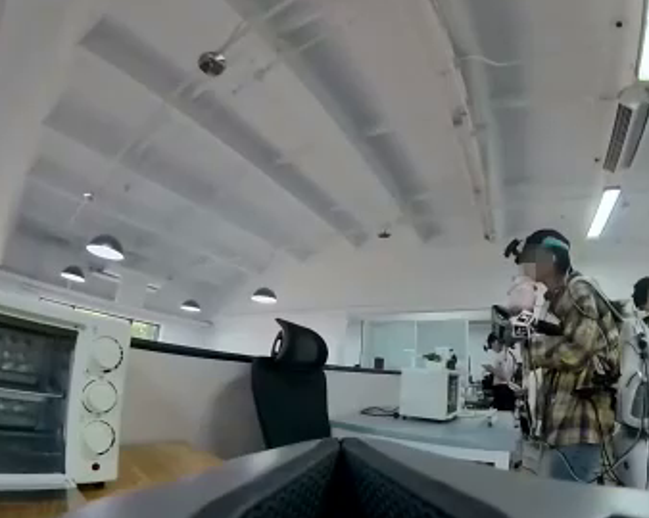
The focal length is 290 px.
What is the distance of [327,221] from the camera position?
199.13 inches

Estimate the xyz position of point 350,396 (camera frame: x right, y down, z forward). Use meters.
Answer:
(0.131, 0.706, 1.381)

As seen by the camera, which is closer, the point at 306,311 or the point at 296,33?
the point at 296,33

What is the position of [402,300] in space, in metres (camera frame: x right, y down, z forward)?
(1.446, 0.755, 5.230)

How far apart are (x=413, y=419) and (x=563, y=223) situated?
4448 millimetres

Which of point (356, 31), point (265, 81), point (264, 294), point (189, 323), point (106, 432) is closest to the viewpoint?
point (106, 432)

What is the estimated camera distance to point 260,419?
711mm

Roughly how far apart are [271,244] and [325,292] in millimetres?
1465

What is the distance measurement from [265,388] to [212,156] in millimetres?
3899

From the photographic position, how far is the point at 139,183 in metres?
4.146

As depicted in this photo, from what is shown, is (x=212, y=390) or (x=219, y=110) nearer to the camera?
(x=212, y=390)

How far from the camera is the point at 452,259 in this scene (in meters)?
5.046

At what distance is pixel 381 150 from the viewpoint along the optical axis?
3570 mm

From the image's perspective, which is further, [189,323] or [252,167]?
[189,323]

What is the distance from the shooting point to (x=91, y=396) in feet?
1.043

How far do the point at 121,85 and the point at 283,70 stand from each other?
190.5 cm

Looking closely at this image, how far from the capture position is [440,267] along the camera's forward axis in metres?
5.095

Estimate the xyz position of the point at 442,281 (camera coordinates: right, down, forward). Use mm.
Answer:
(2136, 370, 5002)

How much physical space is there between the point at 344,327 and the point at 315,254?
1.718m

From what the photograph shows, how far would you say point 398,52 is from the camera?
231.4 cm

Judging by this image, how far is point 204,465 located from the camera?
496 millimetres

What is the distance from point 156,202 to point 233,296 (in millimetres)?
2666

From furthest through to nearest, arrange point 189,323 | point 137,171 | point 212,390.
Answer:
point 189,323, point 137,171, point 212,390
